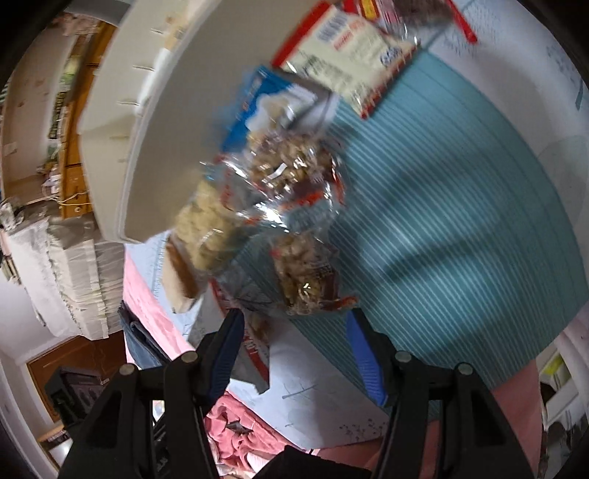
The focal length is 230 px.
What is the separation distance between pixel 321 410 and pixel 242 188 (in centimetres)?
23.9

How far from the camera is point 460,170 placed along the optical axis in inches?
3.96

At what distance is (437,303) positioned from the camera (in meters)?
0.13

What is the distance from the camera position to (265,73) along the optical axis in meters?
0.12

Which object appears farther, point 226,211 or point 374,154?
point 226,211

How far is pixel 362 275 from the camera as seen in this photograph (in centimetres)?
14.8

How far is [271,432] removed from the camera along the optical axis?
1.664 feet

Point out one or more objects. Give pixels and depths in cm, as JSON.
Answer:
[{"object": "blurred nut-bar packets", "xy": [302, 228], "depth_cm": 13.9}]

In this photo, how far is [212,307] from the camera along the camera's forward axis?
0.16 metres

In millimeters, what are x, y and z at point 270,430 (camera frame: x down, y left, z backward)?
(517, 74, -508)

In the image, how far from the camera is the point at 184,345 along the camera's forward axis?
602 millimetres

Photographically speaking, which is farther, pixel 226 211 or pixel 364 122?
pixel 226 211

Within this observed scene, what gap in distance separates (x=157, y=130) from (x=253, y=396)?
316 mm

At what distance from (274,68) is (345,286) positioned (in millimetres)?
168

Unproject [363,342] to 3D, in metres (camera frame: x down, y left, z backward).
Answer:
(0.039, -0.030, -0.091)

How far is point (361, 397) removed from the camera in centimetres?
17.8

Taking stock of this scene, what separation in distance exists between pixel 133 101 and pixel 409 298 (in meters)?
0.42

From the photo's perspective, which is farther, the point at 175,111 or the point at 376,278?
the point at 376,278
